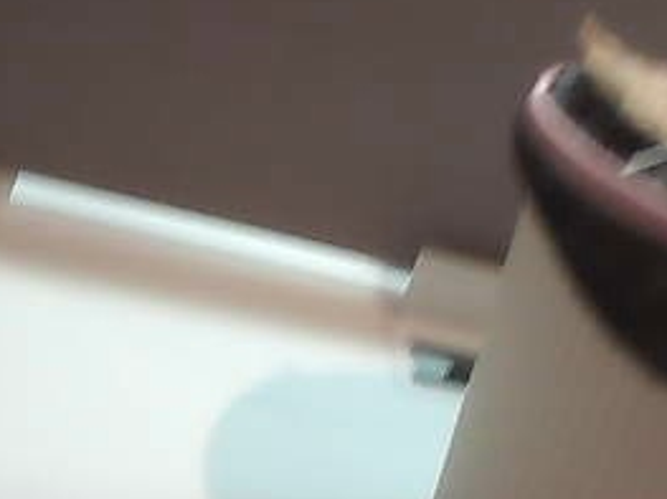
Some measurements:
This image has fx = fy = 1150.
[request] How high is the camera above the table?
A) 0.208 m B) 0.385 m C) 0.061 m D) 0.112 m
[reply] B
